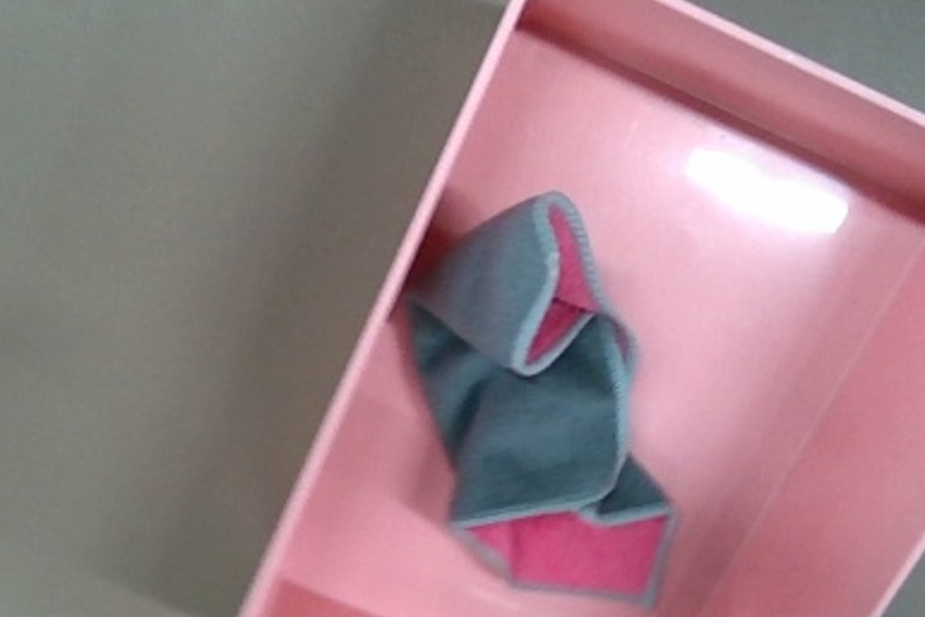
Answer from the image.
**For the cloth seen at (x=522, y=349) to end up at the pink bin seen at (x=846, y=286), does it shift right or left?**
right

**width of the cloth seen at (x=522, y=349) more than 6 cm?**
yes

